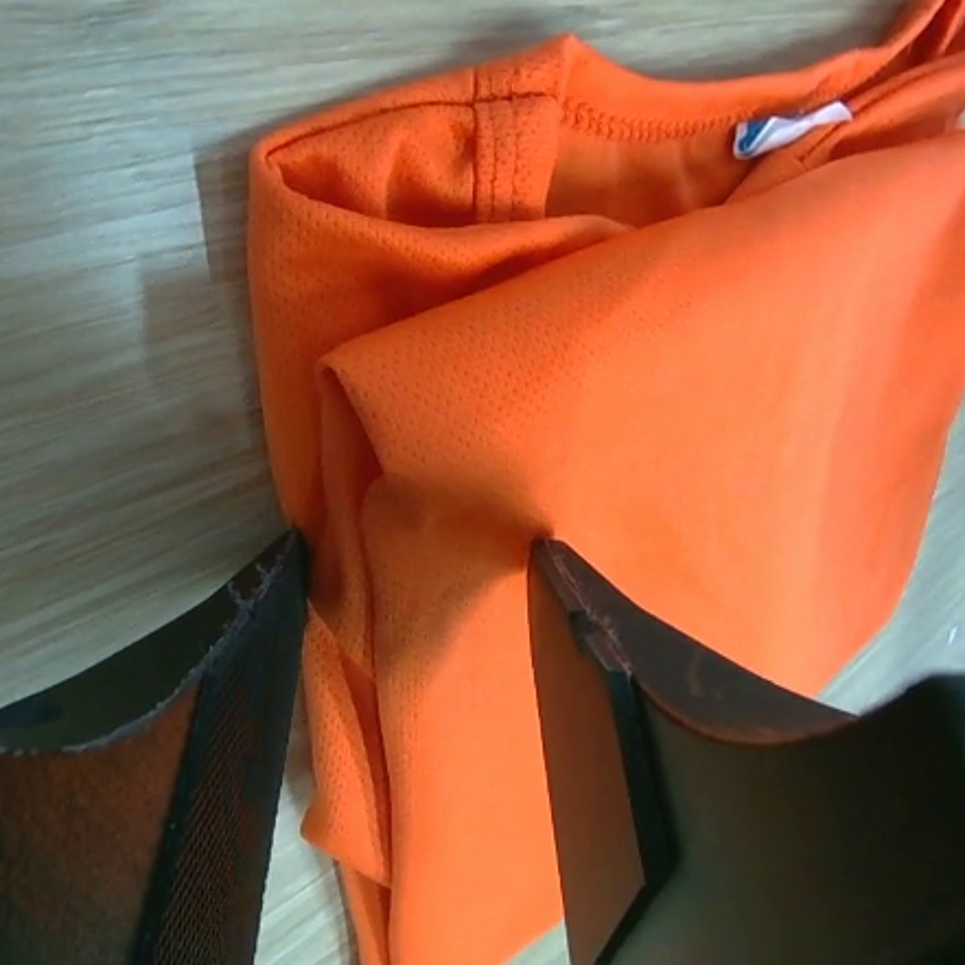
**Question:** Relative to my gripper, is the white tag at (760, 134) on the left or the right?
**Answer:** right

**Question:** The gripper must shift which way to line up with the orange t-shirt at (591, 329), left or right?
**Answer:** right

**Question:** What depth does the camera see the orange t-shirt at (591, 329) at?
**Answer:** 5.8 inches

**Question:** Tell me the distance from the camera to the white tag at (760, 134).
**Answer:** 7.2 inches

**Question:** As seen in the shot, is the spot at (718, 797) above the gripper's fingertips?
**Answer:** no

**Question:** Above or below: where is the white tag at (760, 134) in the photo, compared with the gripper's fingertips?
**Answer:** above

